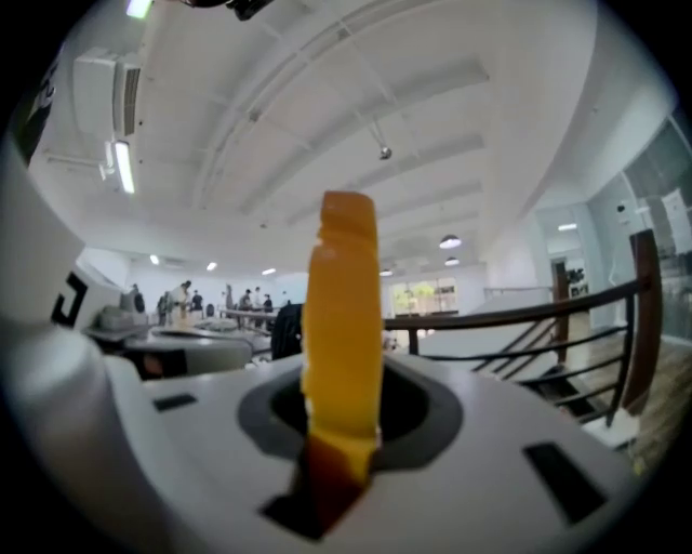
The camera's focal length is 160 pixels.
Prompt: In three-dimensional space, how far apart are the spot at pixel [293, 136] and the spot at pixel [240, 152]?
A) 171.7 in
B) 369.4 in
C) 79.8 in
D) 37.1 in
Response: D

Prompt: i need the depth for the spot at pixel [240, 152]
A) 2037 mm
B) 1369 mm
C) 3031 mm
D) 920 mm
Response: A

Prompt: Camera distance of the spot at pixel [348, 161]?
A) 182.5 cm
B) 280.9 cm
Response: B

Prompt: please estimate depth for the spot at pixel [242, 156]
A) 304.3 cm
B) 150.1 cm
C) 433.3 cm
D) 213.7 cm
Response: D

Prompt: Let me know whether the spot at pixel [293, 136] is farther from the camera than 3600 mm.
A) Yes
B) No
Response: B

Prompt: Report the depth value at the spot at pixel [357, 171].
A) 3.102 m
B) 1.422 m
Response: A

